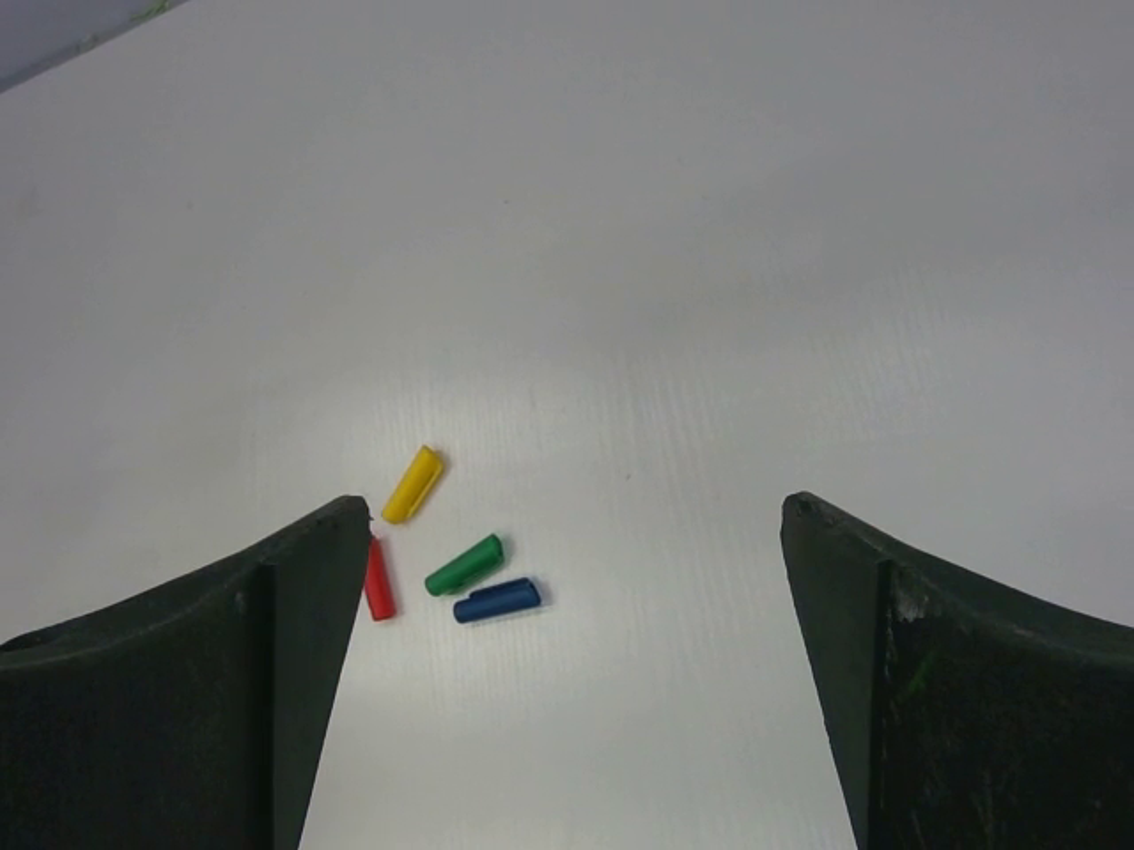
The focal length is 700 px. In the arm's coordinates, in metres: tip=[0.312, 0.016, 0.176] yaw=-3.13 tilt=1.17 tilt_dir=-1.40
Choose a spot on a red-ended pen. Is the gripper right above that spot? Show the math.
Red-ended pen: pixel (380, 597)
Where the gripper would land: (713, 559)
Offset right in the picture ≈ -0.162 m
Offset up in the picture ≈ -0.013 m
Picture right, in the arm's axes = (cos(yaw), sin(yaw)) = (cos(-3.13), sin(-3.13)) = (-1.000, -0.012)
Picture up, in the arm's axes = (-sin(yaw), cos(yaw)) = (0.012, -1.000)
Move = offset right × picture right + offset up × picture up = -0.162 × (-1.000, -0.012) + (-0.013) × (0.012, -1.000) = (0.162, 0.015) m
Target = tip + move = (0.312, 0.016) + (0.162, 0.015) = (0.474, 0.031) m
Length of the move = √(0.162² + 0.015²) = 0.163 m
Lined up (within 0.02 m)? 0.163 ≥ 0.02, so no
